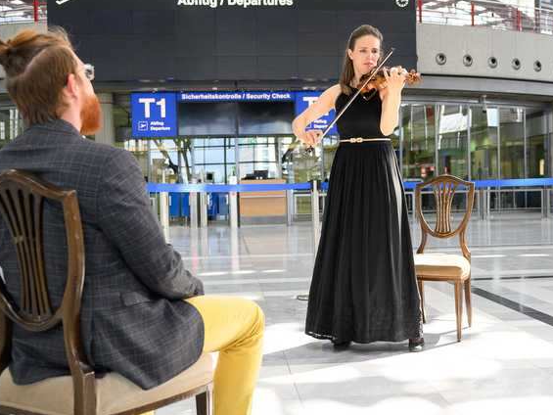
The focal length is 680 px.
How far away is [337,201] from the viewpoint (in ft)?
11.7

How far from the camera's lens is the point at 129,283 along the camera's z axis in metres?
1.55

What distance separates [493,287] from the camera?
5.59 meters

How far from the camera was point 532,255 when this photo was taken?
7.78 metres

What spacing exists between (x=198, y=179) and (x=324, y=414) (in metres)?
14.7

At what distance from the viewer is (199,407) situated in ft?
5.89

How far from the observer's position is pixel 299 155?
1720 centimetres

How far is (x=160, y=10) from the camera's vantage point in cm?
1198

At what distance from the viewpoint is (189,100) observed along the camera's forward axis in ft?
50.1

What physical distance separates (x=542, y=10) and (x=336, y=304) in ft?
54.0

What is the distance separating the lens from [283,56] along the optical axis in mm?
12356

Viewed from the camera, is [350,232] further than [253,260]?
No

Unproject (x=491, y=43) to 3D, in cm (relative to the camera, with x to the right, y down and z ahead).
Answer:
(516, -392, 1631)

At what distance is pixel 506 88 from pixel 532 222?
403cm

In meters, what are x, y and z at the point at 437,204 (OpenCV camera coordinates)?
(1.01, -0.02, 4.26)

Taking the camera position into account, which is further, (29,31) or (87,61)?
(87,61)

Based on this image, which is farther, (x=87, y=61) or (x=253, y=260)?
(x=87, y=61)

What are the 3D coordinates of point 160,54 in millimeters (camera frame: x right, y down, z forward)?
(-2073, -2725, 12159)

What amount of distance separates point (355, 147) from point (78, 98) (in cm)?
215

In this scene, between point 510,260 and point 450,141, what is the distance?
11823mm

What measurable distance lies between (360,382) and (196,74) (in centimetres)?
1003

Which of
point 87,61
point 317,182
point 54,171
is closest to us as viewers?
point 54,171

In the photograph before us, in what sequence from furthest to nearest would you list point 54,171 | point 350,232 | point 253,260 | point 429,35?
point 429,35 → point 253,260 → point 350,232 → point 54,171
